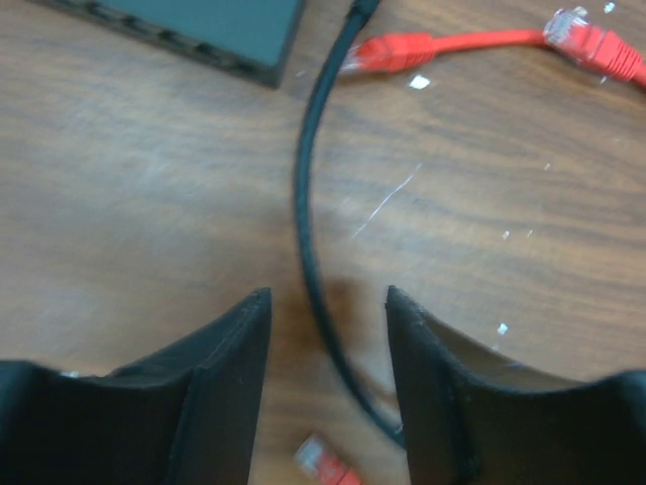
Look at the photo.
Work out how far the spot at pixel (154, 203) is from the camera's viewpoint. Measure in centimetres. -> 17.0
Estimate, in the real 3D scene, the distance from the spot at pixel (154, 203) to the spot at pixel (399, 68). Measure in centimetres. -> 12.0
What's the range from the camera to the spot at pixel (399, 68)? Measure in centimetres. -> 16.9
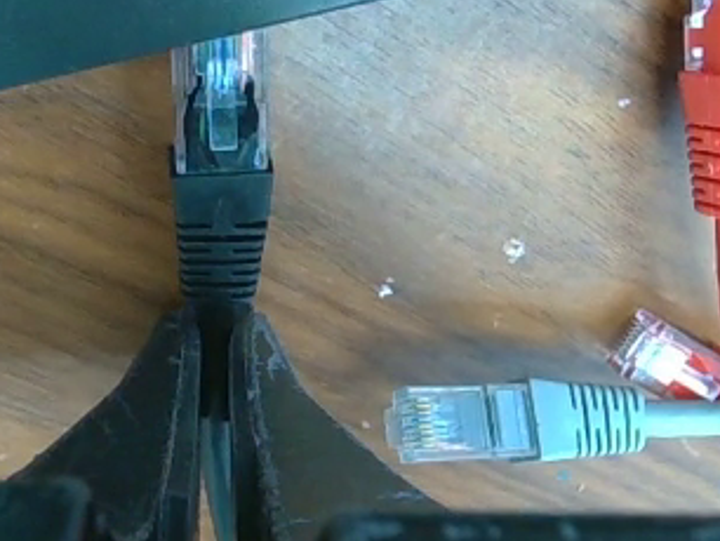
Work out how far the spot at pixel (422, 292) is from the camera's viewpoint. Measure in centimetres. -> 15.8
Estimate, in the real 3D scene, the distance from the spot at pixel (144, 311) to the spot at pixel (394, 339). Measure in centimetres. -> 4.4
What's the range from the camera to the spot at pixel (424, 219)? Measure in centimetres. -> 14.9
